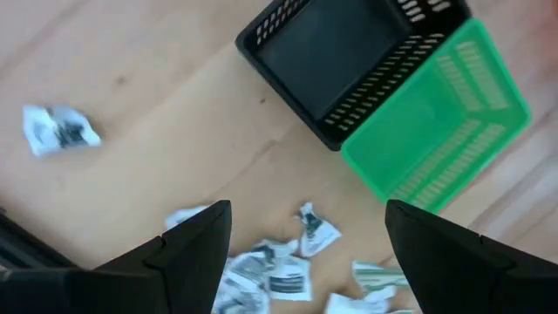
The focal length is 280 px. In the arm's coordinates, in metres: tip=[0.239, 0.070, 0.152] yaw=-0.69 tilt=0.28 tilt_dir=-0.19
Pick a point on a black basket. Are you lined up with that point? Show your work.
Black basket: pixel (336, 51)
Spot straight below the gripper: (251, 145)
Gap right in the image ≈ 0.077 m
Gap up in the image ≈ 0.083 m
Image right, in the arm's axes = (cos(yaw), sin(yaw)) = (cos(-0.69), sin(-0.69)) = (0.771, -0.637)
Image up, in the arm's axes = (-sin(yaw), cos(yaw)) = (0.637, 0.771)
Move = gap right · image right + gap up · image up = 0.077 · (0.771, -0.637) + 0.083 · (0.637, 0.771) = (0.112, 0.015) m
Goal = tip + move = (0.239, 0.070) + (0.112, 0.015) = (0.351, 0.085) m
Distance to move = √(0.112² + 0.015²) = 0.113 m
Lined up (within 0.02 m)? 0.113 ≥ 0.02, so no
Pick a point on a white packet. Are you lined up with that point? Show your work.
White packet: pixel (57, 126)
Spot straight below the gripper: (251, 145)
Gap right in the image ≈ -0.150 m
Gap up in the image ≈ 0.021 m
Image right, in the arm's axes = (cos(yaw), sin(yaw)) = (cos(-0.69), sin(-0.69)) = (0.771, -0.637)
Image up, in the arm's axes = (-sin(yaw), cos(yaw)) = (0.637, 0.771)
Move = gap right · image right + gap up · image up = -0.150 · (0.771, -0.637) + 0.021 · (0.637, 0.771) = (-0.102, 0.112) m
Goal = tip + move = (0.239, 0.070) + (-0.102, 0.112) = (0.137, 0.182) m
Distance to move = √((-0.102)² + 0.112²) = 0.151 m
Lined up (within 0.02 m)? 0.151 ≥ 0.02, so no
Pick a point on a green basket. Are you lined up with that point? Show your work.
Green basket: pixel (440, 129)
Spot straight below the gripper: (251, 145)
Gap right in the image ≈ 0.197 m
Gap up in the image ≈ 0.010 m
Image right, in the arm's axes = (cos(yaw), sin(yaw)) = (cos(-0.69), sin(-0.69)) = (0.771, -0.637)
Image up, in the arm's axes = (-sin(yaw), cos(yaw)) = (0.637, 0.771)
Move = gap right · image right + gap up · image up = 0.197 · (0.771, -0.637) + 0.010 · (0.637, 0.771) = (0.158, -0.118) m
Goal = tip + move = (0.239, 0.070) + (0.158, -0.118) = (0.397, -0.048) m
Distance to move = √(0.158² + (-0.118)²) = 0.197 m
Lined up (within 0.02 m)? 0.197 ≥ 0.02, so no
